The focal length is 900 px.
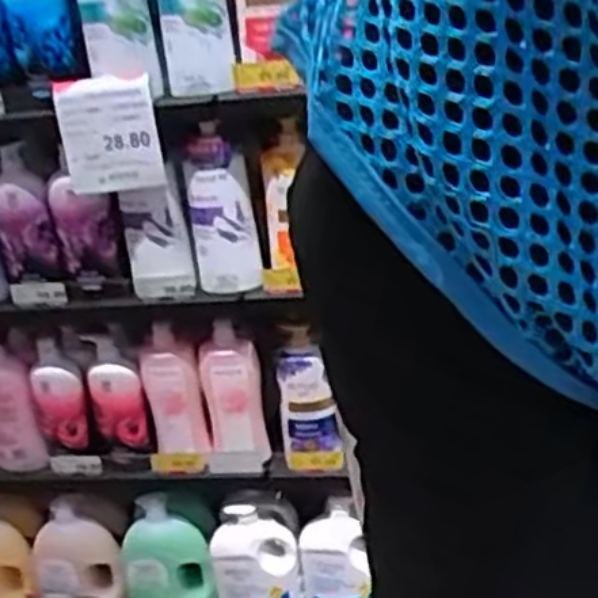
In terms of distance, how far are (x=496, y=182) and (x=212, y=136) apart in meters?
1.121

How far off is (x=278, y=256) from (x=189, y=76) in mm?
289

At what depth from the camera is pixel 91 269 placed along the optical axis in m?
1.384

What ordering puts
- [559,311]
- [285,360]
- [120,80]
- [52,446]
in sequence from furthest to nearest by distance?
[52,446]
[285,360]
[120,80]
[559,311]

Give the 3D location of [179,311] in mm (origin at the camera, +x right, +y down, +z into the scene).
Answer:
(-197, 20, 1482)

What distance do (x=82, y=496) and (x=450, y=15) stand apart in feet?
5.060

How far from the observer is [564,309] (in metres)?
0.214

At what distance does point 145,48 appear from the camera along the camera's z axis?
1.240m

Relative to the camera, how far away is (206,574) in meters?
1.644

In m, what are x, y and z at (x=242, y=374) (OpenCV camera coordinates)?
(-0.095, 0.127, 1.488)

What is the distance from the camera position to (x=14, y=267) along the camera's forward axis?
4.570 ft

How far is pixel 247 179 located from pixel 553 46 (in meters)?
1.137

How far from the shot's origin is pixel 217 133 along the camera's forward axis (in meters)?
1.299

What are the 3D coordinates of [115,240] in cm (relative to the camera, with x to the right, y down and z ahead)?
(-28.3, -9.0, 139.2)

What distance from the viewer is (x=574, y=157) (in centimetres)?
21.6

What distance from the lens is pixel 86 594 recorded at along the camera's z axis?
5.422ft

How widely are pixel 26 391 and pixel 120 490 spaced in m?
0.266

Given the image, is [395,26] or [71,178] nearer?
[395,26]

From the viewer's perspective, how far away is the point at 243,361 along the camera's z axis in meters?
1.484

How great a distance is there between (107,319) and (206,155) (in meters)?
0.364

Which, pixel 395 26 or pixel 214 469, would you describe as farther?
pixel 214 469

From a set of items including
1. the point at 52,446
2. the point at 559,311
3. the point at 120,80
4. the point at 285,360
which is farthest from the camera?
the point at 52,446
